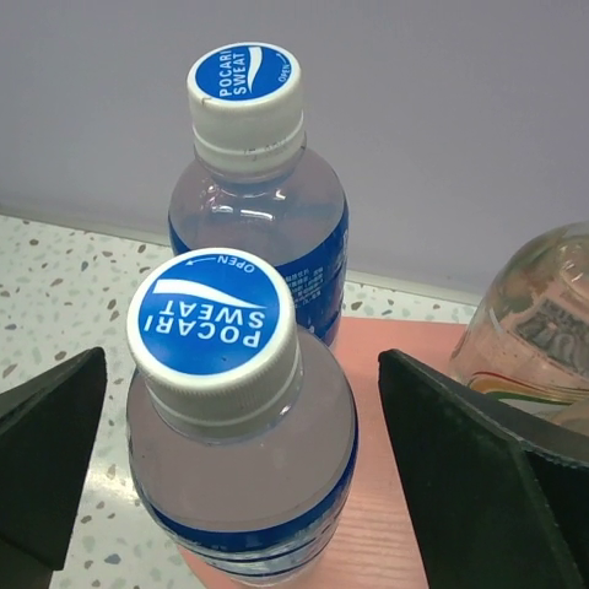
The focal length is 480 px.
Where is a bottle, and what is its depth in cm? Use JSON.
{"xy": [242, 450], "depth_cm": 9.9}
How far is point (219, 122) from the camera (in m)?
0.120
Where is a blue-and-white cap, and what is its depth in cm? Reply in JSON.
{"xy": [212, 338], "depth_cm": 8.0}
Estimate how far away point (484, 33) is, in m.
0.452
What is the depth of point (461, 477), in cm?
9.1
